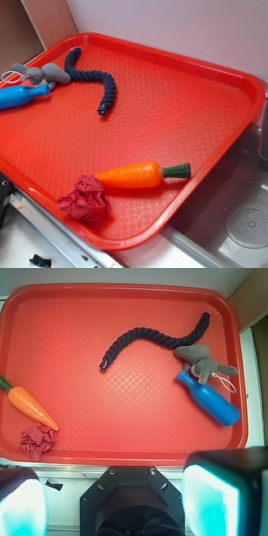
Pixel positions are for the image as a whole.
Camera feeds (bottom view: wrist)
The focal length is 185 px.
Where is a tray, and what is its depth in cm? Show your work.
Location: (114, 453)
Edge pixels: (116, 465), (118, 284)
Span in pixels = sqrt((118 - 116)^2 + (465 - 284)^2) = 181 px
True span: about 30.0 cm
Distance = focal length * true span / span in pixels = 185 * 30.0 / 181 = 30.7 cm
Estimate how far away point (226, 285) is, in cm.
30.1
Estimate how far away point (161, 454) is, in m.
0.283
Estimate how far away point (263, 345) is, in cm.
30.5
